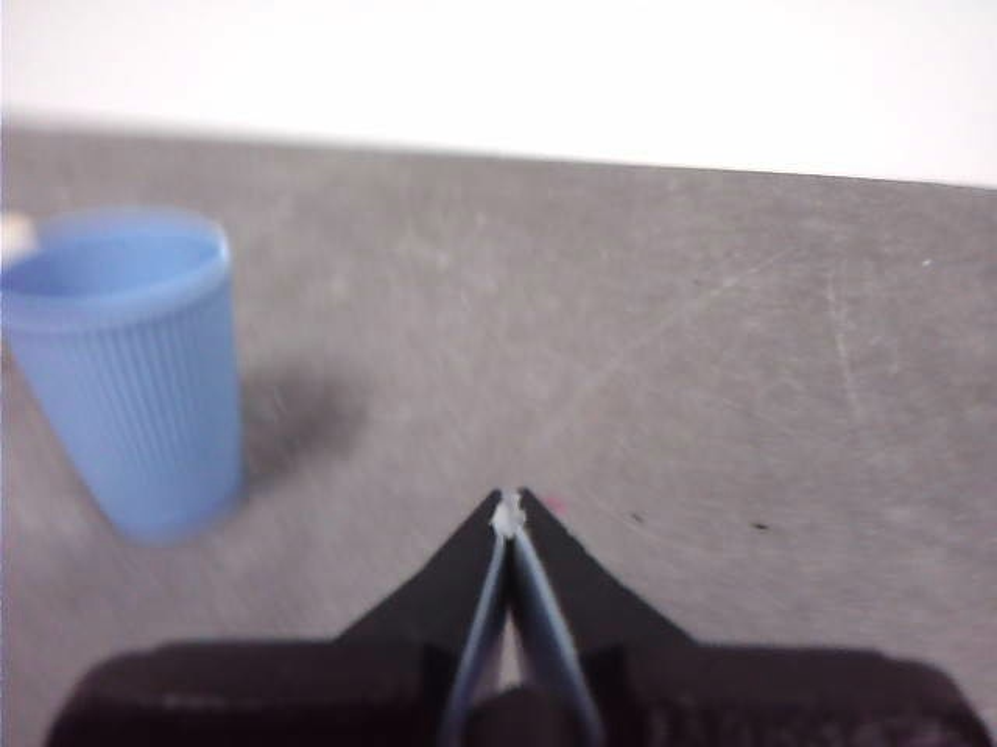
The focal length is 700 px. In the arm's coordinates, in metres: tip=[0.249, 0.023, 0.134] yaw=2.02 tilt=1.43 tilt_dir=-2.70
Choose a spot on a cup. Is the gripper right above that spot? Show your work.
Cup: at (130, 375)
Going straight down, the gripper lands: below the picture
Error right in the picture ≈ -0.125 m
Error up in the picture ≈ 0.102 m
Picture right, in the arm's axes = (cos(yaw), sin(yaw)) = (cos(2.02), sin(2.02)) = (-0.434, 0.901)
Picture up, in the arm's axes = (-sin(yaw), cos(yaw)) = (-0.901, -0.434)
Move = error right × picture right + error up × picture up = -0.125 × (-0.434, 0.901) + 0.102 × (-0.901, -0.434) = (-0.038, -0.157) m
Goal = tip + move = (0.249, 0.023) + (-0.038, -0.157) = (0.211, -0.134) m
Distance to move = √((-0.038)² + (-0.157)²) = 0.162 m
Lined up (within 0.02 m)? 0.162 ≥ 0.02, so no
